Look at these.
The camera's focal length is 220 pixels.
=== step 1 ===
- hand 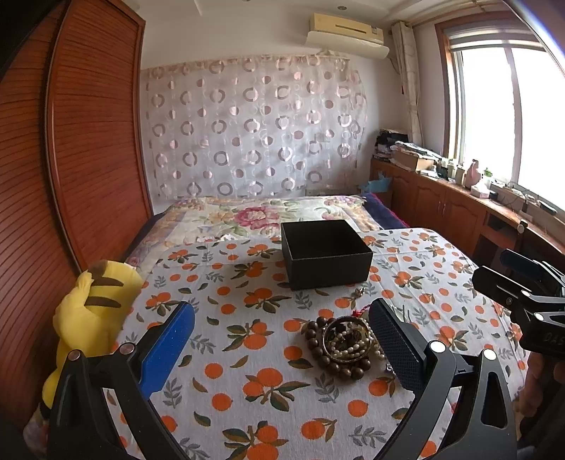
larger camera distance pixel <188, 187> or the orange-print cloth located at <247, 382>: pixel <188, 187>
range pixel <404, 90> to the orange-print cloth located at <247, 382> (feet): 8.5
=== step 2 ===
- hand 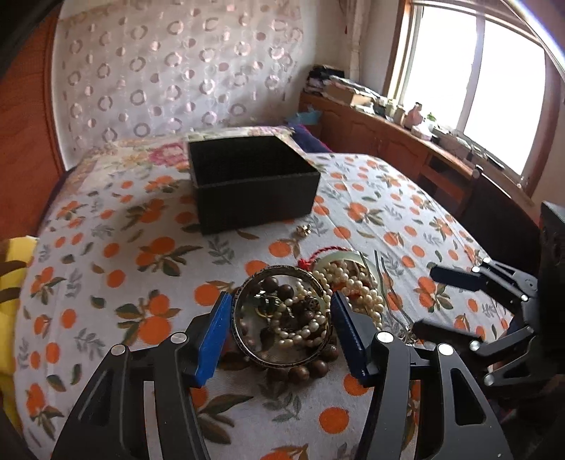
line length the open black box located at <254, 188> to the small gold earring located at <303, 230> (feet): 0.2
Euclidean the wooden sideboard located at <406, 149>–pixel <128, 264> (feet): 4.9
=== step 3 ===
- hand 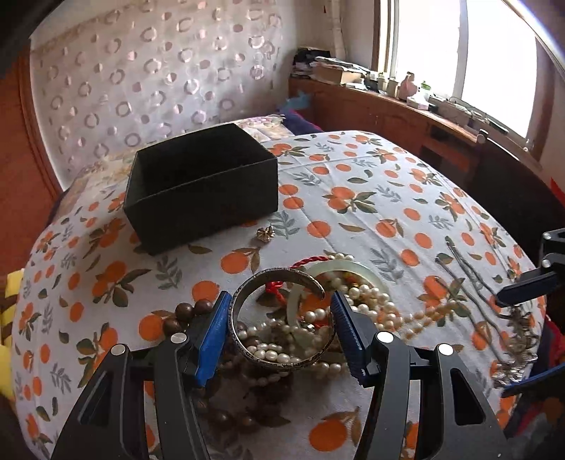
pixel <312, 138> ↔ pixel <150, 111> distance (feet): 6.1
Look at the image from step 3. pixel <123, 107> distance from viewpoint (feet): 4.0
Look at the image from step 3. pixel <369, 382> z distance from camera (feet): 0.2
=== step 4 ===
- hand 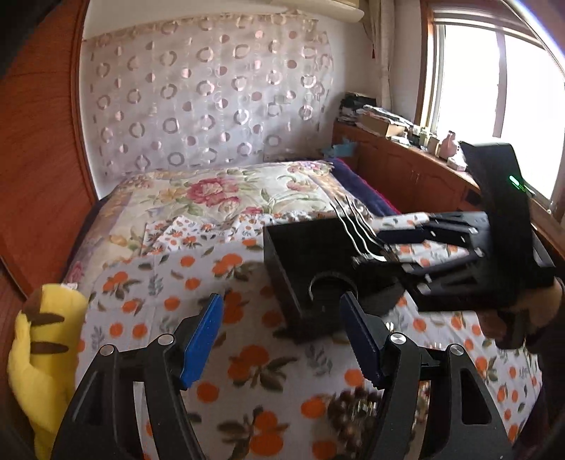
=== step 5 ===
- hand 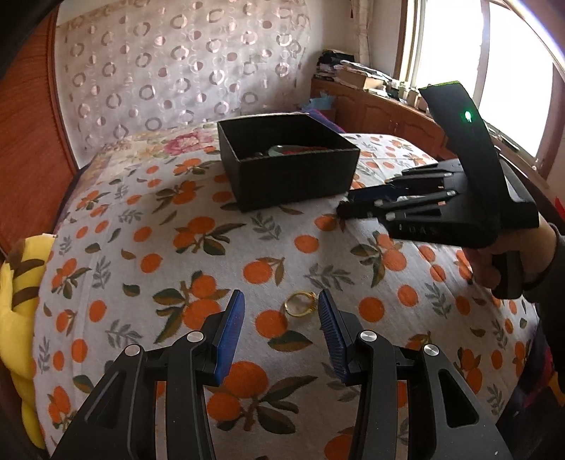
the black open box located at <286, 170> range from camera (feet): 0.6
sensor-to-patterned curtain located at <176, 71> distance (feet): 4.2
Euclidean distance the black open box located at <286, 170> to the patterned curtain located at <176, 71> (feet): 6.5
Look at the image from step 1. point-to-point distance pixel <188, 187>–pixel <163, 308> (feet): 6.8
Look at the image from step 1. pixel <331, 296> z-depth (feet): 1.0
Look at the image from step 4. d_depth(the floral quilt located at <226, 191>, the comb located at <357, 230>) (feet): 2.5
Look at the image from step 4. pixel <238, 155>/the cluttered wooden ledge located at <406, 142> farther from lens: pixel <238, 155>
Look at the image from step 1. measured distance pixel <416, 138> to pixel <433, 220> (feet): 3.2
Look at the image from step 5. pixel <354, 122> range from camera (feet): 5.1
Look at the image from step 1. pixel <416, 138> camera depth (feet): 5.7
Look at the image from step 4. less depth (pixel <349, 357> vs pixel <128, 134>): pixel <349, 357>
